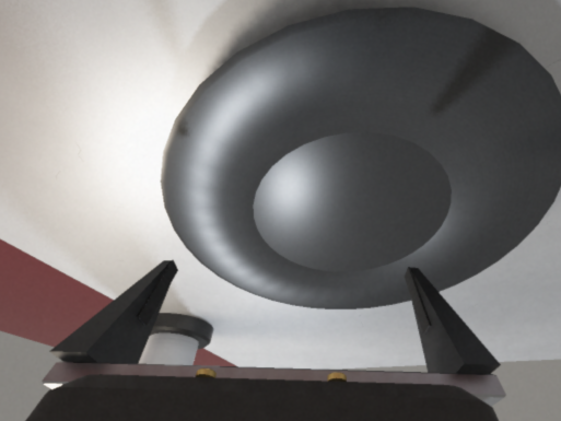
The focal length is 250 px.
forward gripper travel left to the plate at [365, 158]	5.7 centimetres.
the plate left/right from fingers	Right: 3.8 centimetres.
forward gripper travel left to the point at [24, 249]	7.4 centimetres.
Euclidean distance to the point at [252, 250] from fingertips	9.4 centimetres.
